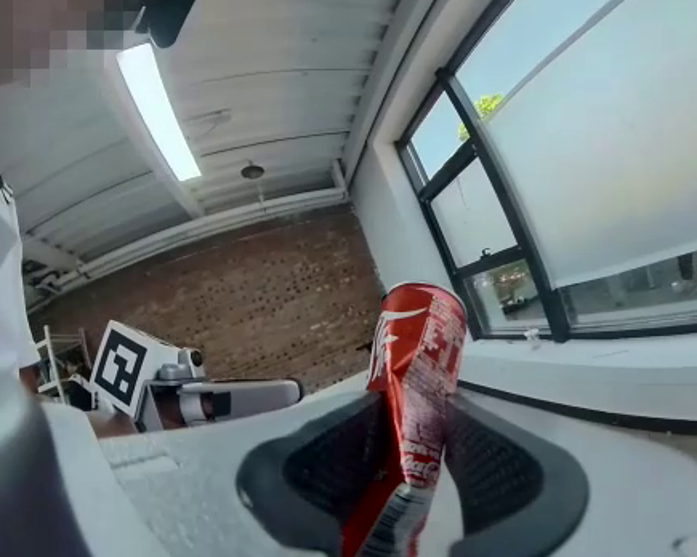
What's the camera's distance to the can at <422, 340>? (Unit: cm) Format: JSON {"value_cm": 11.0}
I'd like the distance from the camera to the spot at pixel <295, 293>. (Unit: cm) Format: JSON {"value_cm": 284.0}
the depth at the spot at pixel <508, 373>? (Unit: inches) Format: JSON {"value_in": 51.7}
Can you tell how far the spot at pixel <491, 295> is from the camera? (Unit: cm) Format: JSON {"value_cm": 168.6}
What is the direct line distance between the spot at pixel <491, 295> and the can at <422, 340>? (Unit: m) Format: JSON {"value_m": 1.909}
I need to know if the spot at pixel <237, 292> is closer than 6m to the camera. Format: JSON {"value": true}
